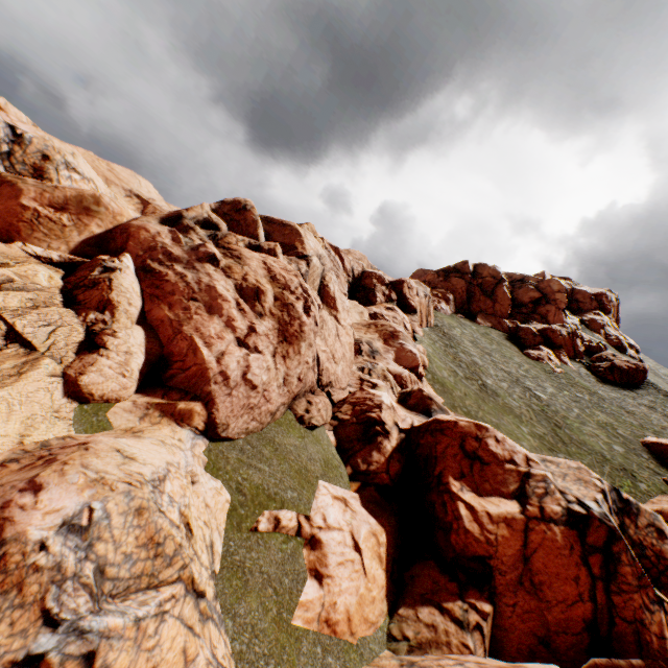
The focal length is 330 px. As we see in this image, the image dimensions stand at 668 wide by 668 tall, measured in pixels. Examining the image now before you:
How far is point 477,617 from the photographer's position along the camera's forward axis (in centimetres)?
899

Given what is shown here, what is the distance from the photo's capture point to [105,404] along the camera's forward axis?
8570 millimetres

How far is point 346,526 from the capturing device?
962 cm

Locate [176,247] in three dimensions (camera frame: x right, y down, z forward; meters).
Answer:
(-5.79, -3.17, 12.30)

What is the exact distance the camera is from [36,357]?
26.3ft

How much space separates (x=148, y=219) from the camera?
42.4 ft

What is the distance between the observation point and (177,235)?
12.6 m

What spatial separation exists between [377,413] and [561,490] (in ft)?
22.8

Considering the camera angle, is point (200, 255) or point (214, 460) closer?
point (214, 460)

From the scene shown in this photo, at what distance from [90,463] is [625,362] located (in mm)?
66630

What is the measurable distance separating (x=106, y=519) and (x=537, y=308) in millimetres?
75273

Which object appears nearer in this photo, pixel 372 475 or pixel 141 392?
pixel 141 392

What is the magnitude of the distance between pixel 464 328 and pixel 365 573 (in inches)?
1855

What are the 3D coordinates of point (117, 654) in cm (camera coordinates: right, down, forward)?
(-261, 387, 403)

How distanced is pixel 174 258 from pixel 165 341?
11.2 ft

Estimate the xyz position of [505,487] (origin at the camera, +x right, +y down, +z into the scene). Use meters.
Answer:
(5.94, 5.32, 11.55)

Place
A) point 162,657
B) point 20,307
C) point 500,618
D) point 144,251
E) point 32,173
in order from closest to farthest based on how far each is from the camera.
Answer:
point 162,657
point 20,307
point 500,618
point 144,251
point 32,173

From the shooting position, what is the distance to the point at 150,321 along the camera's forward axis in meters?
10.7

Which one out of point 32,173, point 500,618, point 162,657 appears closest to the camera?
point 162,657

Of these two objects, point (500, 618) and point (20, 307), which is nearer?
point (20, 307)

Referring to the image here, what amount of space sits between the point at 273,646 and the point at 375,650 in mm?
2807

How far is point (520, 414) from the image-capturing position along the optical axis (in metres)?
33.7

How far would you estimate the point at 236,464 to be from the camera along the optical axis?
944 centimetres
